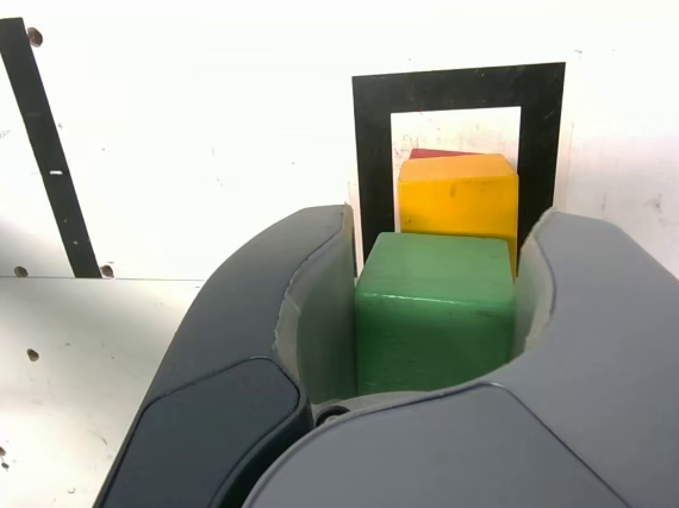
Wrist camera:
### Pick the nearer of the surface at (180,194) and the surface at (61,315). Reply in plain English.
That's the surface at (180,194).

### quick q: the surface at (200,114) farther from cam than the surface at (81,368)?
no

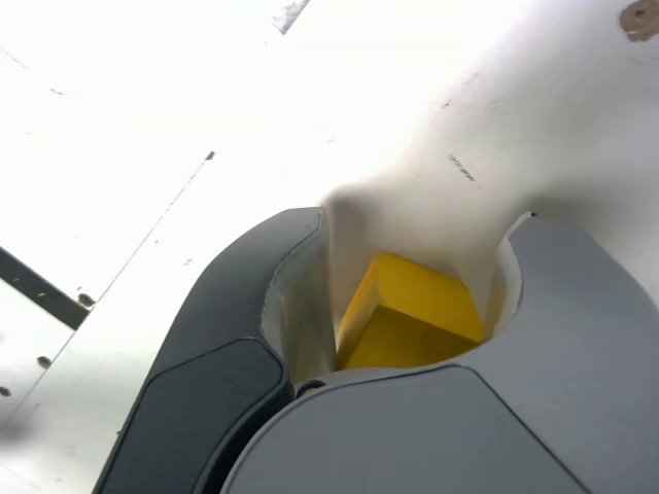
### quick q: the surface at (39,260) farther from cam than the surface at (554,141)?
yes

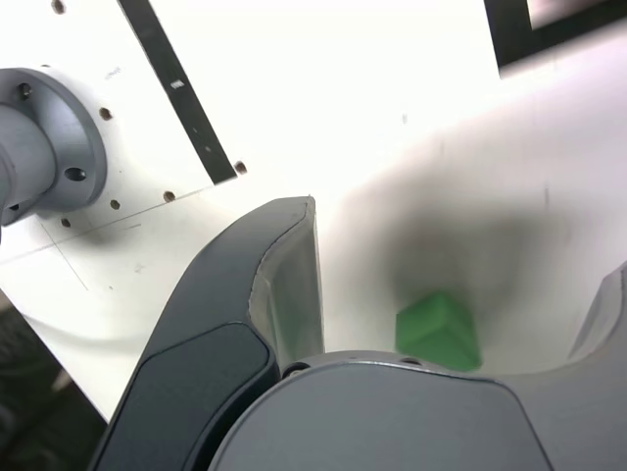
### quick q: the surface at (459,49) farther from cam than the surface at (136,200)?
no

